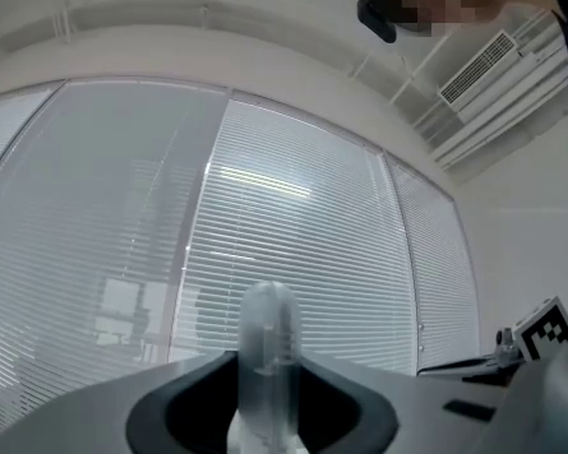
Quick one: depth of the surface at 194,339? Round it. approx. 43 cm
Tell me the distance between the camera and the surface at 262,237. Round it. approx. 65 cm
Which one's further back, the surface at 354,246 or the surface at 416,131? the surface at 416,131
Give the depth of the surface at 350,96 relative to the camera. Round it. approx. 146 cm
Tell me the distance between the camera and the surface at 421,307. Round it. approx. 82 cm
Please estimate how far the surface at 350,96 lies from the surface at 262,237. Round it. approx. 151 cm
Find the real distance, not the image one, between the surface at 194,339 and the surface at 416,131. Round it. approx. 259 cm
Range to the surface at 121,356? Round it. approx. 33 cm
